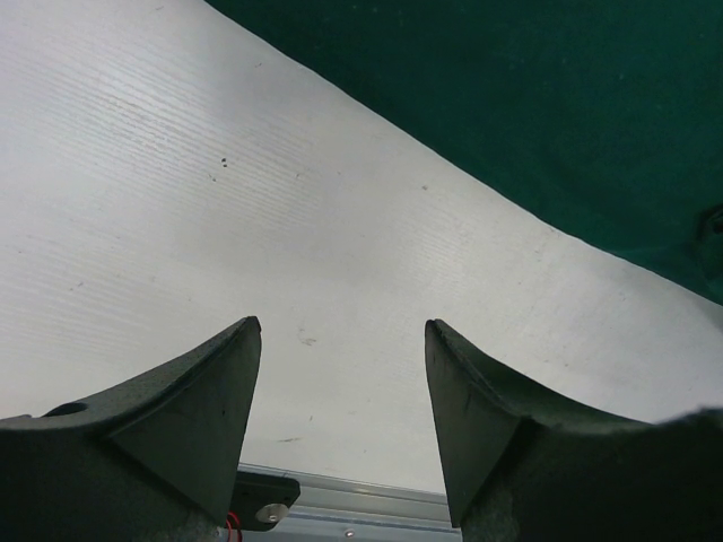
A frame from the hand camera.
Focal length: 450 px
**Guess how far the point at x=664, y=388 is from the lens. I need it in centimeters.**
44.4 centimeters

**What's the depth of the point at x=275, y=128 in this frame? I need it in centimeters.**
22.4 centimeters

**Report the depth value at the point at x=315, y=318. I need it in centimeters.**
29.7 centimeters

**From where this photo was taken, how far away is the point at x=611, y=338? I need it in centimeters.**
37.9 centimeters

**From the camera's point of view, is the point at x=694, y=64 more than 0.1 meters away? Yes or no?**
Yes

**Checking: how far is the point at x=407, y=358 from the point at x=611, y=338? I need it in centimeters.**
18.6 centimeters

